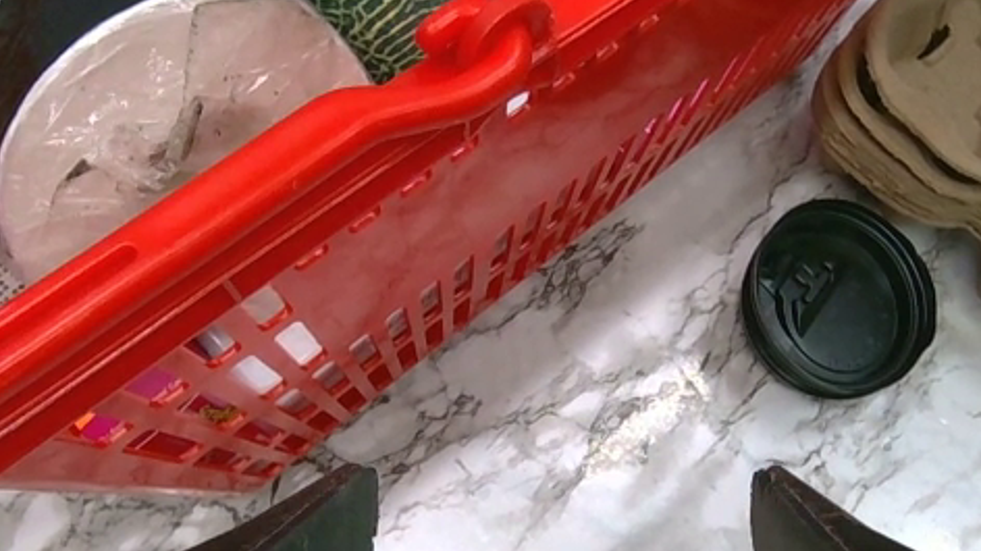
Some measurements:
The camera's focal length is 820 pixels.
| the black round lid at [836, 287] L/R | right |
| the red basket at [628, 71] L/R | right |
| distance from camera to the black round lid at [836, 287] (centimeters) | 38.8 |
| the red basket at [628, 71] depth estimate (centimeters) | 23.4 |
